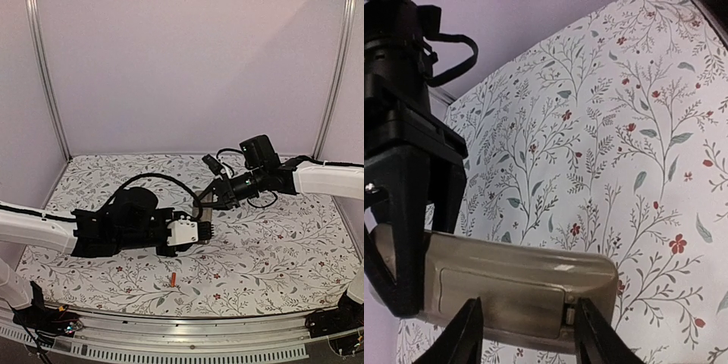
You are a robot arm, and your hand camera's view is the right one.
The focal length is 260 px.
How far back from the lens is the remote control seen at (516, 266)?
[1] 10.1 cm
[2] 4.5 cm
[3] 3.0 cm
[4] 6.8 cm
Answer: 1
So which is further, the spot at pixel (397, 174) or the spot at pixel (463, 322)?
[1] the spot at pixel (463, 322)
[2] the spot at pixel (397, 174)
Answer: 2
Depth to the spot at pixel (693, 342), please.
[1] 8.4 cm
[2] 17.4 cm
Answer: 2
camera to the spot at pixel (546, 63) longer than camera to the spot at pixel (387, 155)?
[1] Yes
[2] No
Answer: 1
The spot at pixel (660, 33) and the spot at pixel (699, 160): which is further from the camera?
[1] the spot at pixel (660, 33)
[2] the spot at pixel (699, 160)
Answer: 1
